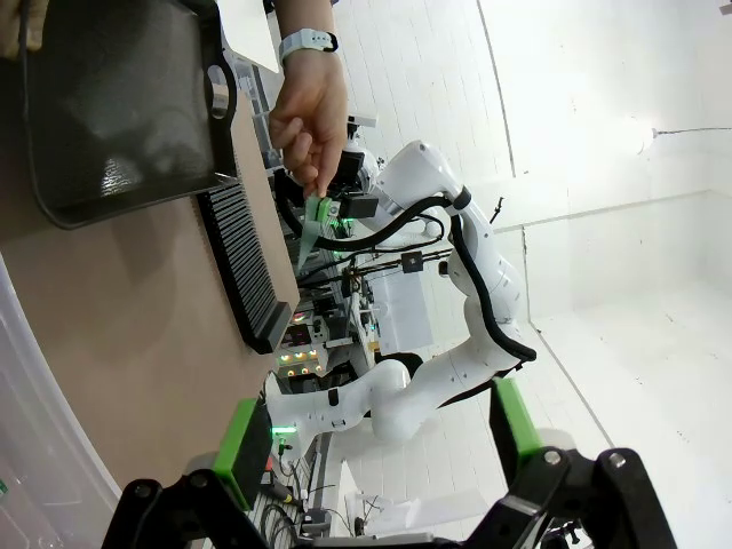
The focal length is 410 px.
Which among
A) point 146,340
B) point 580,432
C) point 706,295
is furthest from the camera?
point 706,295

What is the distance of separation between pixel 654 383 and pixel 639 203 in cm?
213.6

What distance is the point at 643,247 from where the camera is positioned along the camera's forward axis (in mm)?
4212

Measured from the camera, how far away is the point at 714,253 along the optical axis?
395.8 cm

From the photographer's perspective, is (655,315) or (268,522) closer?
(268,522)

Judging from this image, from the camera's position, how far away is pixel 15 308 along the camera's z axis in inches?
6.85

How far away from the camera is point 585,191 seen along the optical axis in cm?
404.4

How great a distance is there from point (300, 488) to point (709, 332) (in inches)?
174.14

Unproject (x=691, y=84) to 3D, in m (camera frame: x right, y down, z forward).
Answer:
(3.790, -2.290, 3.346)

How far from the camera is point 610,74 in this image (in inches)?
137.01

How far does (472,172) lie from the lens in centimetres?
407.8

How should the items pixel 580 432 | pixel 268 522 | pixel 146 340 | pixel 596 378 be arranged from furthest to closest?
pixel 596 378
pixel 580 432
pixel 268 522
pixel 146 340

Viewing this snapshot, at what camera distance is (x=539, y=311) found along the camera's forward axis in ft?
15.286

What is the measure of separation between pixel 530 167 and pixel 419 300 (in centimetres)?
228.0

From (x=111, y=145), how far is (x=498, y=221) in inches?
167.71

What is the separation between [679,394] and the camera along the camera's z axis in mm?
2813

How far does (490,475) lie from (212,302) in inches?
119.64

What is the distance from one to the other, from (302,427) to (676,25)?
5384mm

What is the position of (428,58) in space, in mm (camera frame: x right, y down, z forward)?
(613, -2173, 3639)

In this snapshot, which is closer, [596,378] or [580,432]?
[580,432]

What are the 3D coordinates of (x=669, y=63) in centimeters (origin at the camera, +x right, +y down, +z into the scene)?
(342.5, -244.9, 329.8)

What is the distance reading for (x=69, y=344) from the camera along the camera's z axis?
0.312 metres
